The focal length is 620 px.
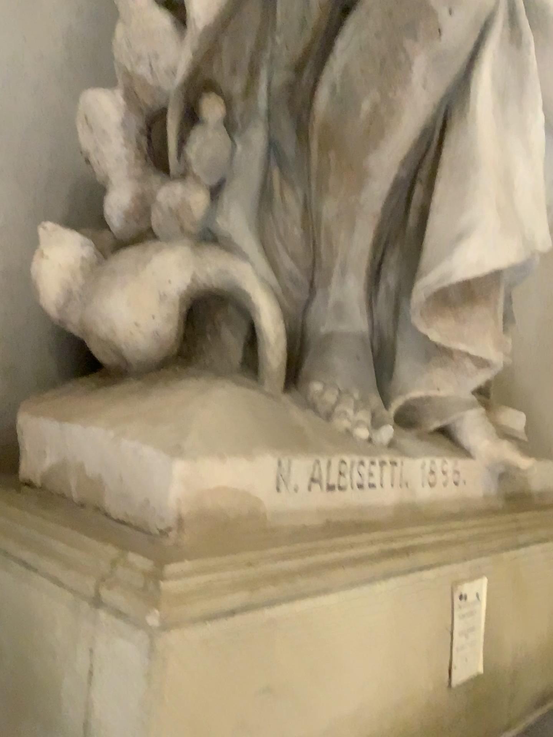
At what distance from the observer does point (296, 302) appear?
1585 millimetres

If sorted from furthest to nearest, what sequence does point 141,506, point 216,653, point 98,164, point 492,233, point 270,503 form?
point 98,164
point 492,233
point 270,503
point 141,506
point 216,653

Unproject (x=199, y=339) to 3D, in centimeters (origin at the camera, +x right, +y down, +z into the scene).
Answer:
(-19, -6, 149)

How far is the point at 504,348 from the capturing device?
136cm

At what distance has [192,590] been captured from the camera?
815 millimetres

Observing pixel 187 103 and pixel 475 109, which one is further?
pixel 187 103

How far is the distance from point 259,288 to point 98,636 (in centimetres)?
77

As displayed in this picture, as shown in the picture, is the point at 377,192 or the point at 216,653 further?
the point at 377,192

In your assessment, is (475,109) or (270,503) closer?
(270,503)

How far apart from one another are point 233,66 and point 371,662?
1.22 meters

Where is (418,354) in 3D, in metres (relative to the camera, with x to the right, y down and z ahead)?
(0.31, -0.03, 1.38)

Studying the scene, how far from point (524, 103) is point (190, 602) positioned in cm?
111

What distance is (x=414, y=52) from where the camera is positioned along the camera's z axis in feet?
3.64

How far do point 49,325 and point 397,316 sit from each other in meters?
0.98

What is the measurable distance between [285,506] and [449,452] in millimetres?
588

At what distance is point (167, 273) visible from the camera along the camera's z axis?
4.36ft

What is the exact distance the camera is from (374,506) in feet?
4.09

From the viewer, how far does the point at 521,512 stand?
5.34ft

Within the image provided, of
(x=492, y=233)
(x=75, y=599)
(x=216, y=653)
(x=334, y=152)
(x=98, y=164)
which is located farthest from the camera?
(x=98, y=164)

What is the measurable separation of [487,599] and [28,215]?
60.0 inches

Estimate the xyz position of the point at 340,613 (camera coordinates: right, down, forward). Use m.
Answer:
(0.10, 0.41, 1.02)

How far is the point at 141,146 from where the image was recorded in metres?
1.37

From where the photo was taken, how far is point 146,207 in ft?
4.50
